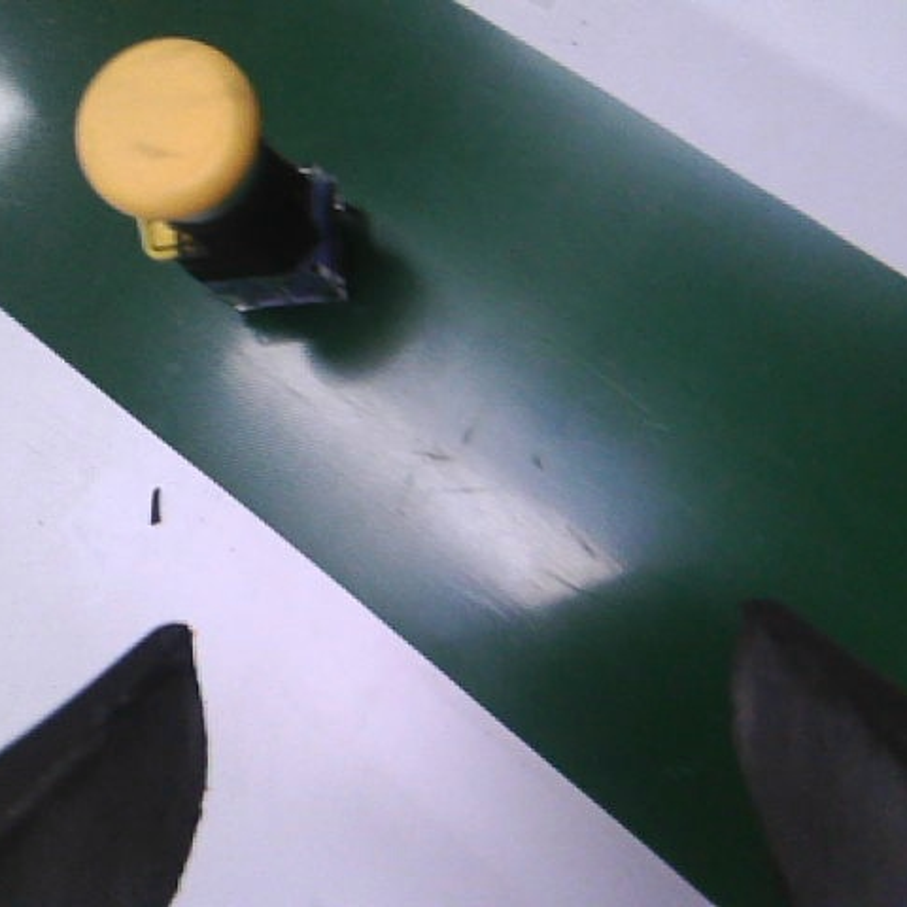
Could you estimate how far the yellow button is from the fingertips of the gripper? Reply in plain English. From the fingertips, the distance to the yellow button comes to 11.8 cm.
